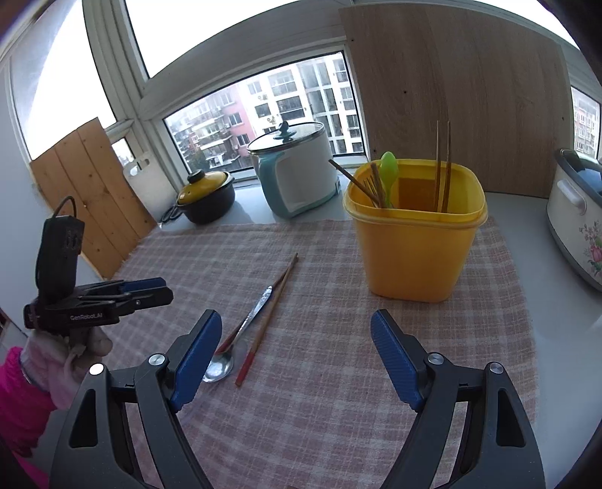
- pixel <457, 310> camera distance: 0.23 meters.
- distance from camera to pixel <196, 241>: 0.51 meters.
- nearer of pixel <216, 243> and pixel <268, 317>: Pixel <268, 317>.
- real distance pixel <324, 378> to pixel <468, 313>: 0.19 meters.
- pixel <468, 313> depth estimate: 0.22 meters.
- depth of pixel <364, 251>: 0.24 meters.
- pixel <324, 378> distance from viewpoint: 0.22 meters.
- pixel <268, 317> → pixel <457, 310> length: 0.25 meters.
